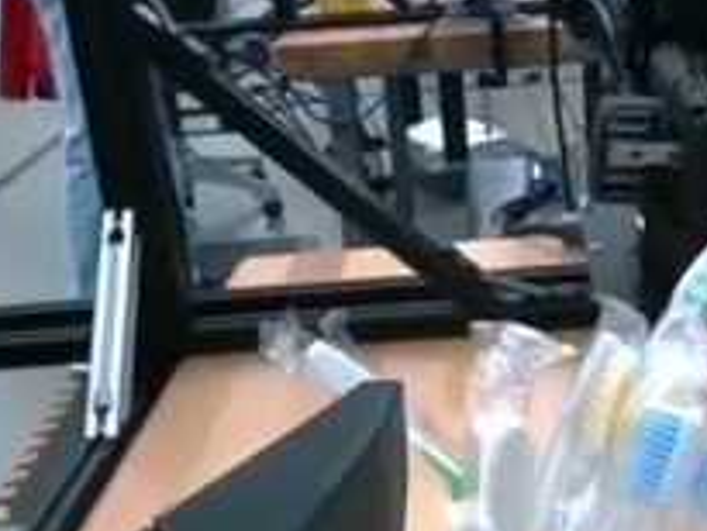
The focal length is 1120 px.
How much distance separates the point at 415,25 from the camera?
199.9 cm

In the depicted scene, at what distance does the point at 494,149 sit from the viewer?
11.538ft

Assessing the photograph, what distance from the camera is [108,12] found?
71.7cm

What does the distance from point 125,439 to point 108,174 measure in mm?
172

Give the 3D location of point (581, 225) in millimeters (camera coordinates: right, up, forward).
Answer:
(180, 31, 865)

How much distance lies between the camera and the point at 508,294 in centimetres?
76.0

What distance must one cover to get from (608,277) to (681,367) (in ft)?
1.553

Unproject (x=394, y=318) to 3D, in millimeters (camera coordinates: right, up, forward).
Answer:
(31, -36, 773)

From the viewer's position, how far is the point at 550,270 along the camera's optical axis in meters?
0.808

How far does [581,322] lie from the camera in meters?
0.752

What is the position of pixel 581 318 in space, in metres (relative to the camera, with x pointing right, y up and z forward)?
(0.156, -0.036, 0.752)

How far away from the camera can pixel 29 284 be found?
332.7 cm

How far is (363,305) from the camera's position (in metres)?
0.812

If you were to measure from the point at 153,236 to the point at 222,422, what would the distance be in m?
0.141

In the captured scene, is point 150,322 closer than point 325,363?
No

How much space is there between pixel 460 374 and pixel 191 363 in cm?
18.9

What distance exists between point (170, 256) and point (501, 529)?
0.523 metres

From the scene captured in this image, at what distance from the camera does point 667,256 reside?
737 millimetres

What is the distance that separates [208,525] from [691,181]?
21.12 inches
